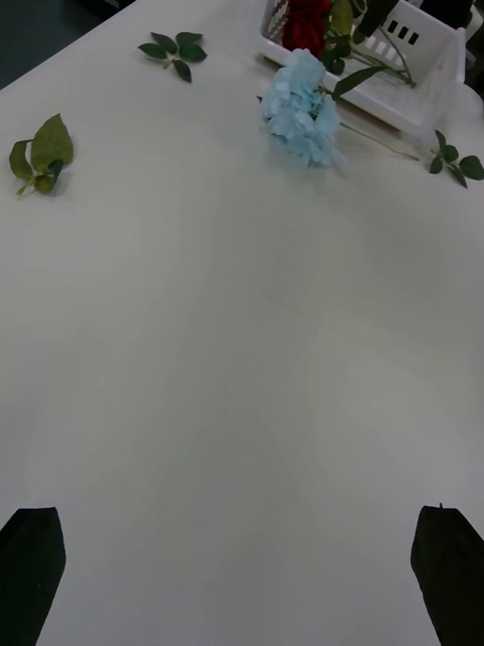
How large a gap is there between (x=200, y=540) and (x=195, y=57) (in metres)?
0.697

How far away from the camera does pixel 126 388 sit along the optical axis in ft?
1.162

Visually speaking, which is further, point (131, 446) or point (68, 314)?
point (68, 314)

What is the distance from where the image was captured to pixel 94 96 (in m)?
0.528

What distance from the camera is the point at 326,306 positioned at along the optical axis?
18.65 inches

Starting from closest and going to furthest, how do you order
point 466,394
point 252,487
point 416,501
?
point 252,487
point 416,501
point 466,394

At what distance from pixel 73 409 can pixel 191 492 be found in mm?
121

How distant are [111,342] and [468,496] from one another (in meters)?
0.396

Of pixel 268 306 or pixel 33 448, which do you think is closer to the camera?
pixel 33 448

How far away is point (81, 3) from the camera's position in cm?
193.0

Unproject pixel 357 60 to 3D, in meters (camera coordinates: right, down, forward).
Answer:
(0.244, -0.548, 0.813)

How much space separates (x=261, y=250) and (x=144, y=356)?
201mm

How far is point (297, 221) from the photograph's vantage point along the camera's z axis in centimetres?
53.2

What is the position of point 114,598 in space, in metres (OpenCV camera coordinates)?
(-0.090, 0.197, 0.280)

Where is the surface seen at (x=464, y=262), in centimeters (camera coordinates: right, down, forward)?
(34.6, -9.3, 60.5)

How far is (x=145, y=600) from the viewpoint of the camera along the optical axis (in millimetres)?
284

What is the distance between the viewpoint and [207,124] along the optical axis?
1.880 feet

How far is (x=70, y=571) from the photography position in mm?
279

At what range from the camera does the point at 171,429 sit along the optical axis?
34.9 cm

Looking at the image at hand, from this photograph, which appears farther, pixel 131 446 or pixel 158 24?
pixel 158 24

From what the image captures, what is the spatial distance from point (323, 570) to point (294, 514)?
4.9 cm

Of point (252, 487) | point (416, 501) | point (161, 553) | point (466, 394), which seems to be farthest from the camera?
point (466, 394)

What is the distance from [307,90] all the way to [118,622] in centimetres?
63.9
